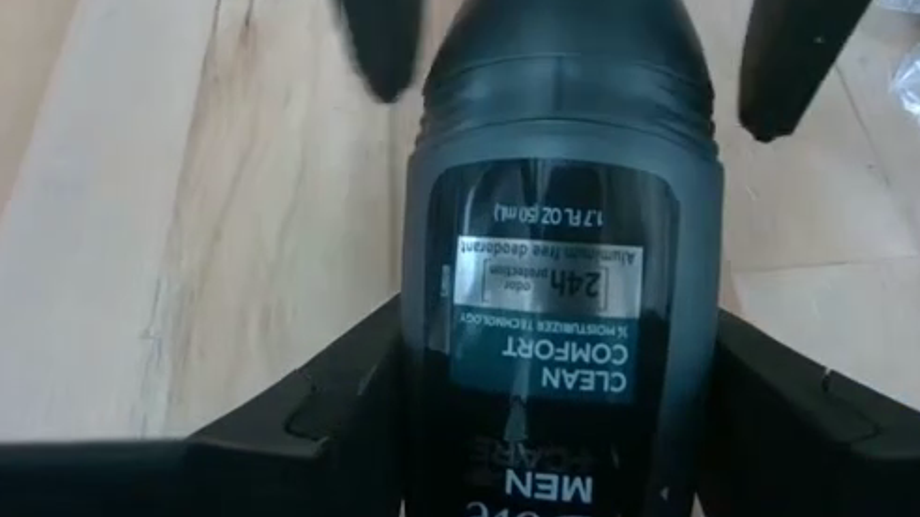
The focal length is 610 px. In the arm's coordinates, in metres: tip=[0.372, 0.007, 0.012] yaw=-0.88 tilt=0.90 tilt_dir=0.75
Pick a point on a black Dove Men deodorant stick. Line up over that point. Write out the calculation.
Black Dove Men deodorant stick: pixel (564, 227)
Going straight down, the gripper lands at: (551, 319)
Offset right in the image ~ 0.002 m
Offset up in the image ~ -0.004 m
Image right, in the arm's axes = (cos(yaw), sin(yaw)) = (cos(-0.88), sin(-0.88)) = (0.637, -0.771)
Image up, in the arm's axes = (-sin(yaw), cos(yaw)) = (0.771, 0.637)
Move = offset right * image right + offset up * image up = 0.002 * (0.637, -0.771) + (-0.004) * (0.771, 0.637) = (-0.002, -0.004) m
Target = tip + move = (0.372, 0.007) + (-0.002, -0.004) = (0.370, 0.003) m
Distance to move = sqrt((-0.002)**2 + (-0.004)**2) = 0.004 m
Lined up already (within 0.02 m)? 0.004 < 0.02, so yes
